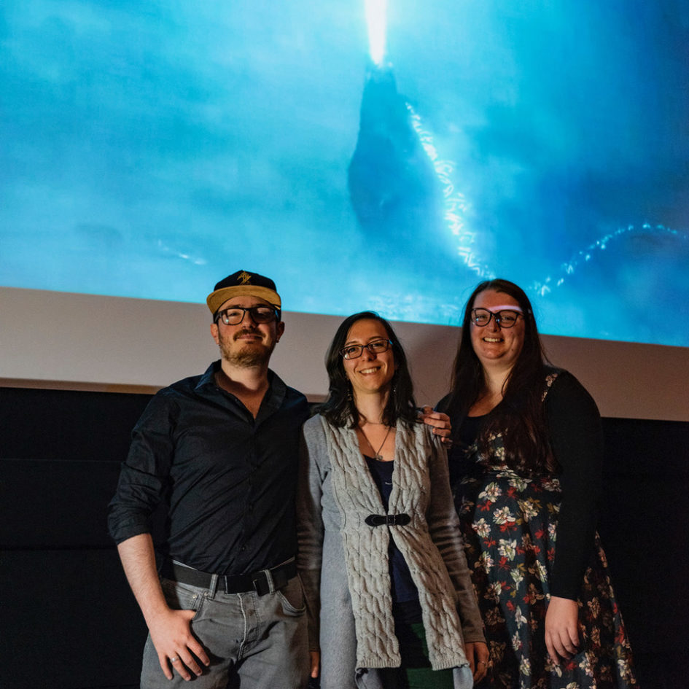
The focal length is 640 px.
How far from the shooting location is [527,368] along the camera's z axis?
5.40 feet

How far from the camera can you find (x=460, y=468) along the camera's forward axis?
1655 millimetres

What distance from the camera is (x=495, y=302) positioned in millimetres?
1691

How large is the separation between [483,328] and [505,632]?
0.74 m

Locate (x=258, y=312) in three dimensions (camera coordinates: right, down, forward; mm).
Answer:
(-200, -75, 1485)

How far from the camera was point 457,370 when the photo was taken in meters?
1.80

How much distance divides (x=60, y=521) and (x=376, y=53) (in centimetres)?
177

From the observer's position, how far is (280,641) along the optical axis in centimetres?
130

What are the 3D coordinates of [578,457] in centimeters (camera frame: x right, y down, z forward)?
(55, 26, 149)

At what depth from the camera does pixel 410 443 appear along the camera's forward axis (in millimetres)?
1455

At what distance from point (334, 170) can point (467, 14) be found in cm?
79

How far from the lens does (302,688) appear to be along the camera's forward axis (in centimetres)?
133

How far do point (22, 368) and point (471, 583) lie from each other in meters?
1.27

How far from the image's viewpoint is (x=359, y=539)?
1.33m

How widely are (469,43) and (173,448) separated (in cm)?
177

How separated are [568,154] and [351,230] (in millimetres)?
944

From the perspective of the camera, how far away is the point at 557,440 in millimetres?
1531

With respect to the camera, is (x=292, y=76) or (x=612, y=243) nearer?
(x=292, y=76)

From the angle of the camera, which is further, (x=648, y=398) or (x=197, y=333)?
(x=648, y=398)

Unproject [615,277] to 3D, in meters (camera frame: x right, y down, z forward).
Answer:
(1.04, -0.26, 2.44)
